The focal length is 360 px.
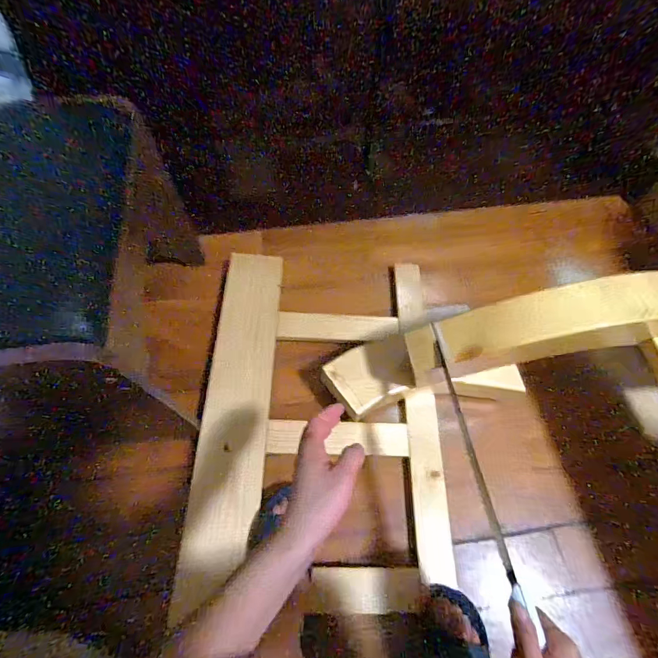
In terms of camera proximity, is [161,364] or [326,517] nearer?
[326,517]

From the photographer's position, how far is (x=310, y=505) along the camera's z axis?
32.5cm

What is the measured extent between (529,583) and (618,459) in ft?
0.814

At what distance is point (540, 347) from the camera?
0.703 meters

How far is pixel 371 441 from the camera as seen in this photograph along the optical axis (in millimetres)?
652

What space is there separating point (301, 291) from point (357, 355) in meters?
0.239

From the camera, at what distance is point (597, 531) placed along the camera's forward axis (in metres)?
0.616

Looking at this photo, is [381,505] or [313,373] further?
[313,373]

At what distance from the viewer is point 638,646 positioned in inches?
21.77

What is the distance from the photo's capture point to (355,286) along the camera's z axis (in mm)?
840

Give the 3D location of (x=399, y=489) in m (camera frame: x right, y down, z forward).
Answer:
(0.123, 0.279, 0.629)

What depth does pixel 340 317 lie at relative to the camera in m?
0.799

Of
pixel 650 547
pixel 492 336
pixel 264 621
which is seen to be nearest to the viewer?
pixel 264 621

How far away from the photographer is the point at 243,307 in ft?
2.498

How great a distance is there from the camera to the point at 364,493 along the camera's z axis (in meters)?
0.626

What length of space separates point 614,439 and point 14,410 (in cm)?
90.1

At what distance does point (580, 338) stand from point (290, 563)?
1.996ft

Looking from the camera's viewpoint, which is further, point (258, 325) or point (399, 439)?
point (258, 325)

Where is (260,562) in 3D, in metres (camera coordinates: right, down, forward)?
(-0.058, 0.196, 0.305)

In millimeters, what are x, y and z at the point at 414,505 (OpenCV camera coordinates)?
(143, 296, 607)

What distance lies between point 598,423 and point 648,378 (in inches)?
4.59

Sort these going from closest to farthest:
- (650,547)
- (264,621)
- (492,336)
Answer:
(264,621), (650,547), (492,336)

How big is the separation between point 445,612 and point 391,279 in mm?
605
